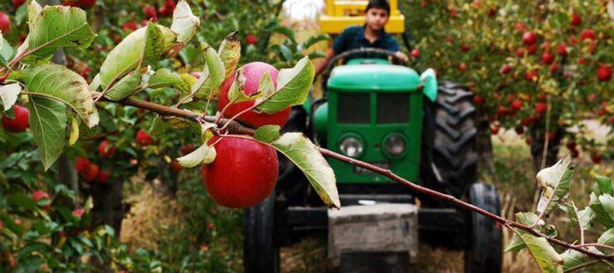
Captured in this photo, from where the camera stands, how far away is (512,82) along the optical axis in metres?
6.66

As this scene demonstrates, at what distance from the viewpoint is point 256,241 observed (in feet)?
12.5

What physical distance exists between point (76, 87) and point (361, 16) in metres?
4.90

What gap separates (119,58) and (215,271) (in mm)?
3816

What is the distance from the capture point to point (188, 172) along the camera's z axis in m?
6.93

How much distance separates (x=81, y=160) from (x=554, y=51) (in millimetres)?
3767

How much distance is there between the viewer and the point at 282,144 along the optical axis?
0.70 m

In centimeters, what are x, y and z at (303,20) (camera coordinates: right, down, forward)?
(-5, -181, 1245)

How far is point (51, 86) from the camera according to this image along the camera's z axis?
704 mm

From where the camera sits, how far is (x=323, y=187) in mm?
673

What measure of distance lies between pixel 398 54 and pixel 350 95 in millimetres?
412

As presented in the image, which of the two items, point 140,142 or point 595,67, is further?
point 595,67

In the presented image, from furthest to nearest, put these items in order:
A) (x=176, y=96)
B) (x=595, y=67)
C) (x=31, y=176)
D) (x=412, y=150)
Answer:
1. (x=595, y=67)
2. (x=412, y=150)
3. (x=176, y=96)
4. (x=31, y=176)

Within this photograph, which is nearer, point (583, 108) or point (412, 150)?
point (412, 150)

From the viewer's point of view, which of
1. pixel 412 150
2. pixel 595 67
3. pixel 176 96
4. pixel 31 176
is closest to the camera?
pixel 31 176

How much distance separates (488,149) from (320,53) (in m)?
5.44

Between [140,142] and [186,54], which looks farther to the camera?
[140,142]

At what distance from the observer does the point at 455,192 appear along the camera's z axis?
4.33m

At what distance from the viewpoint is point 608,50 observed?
5.04m

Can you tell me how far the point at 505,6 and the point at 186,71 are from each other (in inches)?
165

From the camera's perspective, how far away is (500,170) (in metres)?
8.06

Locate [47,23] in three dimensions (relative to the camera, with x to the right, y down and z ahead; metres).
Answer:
(-0.24, -0.10, 0.73)

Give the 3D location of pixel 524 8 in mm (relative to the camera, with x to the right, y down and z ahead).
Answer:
(1796, -1054, 6559)
